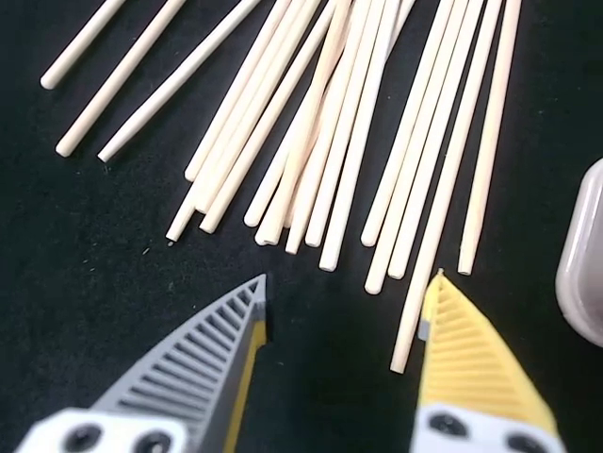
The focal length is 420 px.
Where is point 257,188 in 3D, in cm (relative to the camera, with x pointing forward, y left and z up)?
(17.8, 1.8, 1.6)

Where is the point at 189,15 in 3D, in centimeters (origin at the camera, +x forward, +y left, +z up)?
(20.2, 5.2, 10.0)

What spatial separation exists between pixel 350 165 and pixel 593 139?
0.10 meters

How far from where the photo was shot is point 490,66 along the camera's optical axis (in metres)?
0.19

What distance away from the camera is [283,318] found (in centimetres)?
16.2

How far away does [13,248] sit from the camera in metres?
0.17

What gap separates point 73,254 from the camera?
174 mm

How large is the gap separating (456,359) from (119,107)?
0.563 ft

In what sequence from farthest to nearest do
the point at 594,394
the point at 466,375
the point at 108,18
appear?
the point at 108,18
the point at 594,394
the point at 466,375

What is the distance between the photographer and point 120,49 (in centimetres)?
19.8

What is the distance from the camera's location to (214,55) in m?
0.20

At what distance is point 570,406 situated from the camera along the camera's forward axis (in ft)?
0.48

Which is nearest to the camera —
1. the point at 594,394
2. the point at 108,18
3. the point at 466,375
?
the point at 466,375

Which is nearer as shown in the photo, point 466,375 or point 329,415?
point 466,375

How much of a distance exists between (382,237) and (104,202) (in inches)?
4.59

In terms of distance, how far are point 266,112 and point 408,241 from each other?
8.1cm

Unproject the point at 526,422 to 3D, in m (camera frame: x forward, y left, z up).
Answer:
(0.074, -0.039, -0.034)

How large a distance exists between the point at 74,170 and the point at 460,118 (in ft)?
0.54

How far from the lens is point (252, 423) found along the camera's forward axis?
0.15 meters

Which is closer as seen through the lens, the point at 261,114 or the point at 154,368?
the point at 154,368

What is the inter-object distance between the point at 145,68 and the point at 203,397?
160mm

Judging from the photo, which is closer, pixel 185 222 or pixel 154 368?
pixel 154 368

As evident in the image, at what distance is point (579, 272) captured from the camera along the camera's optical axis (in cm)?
15.6
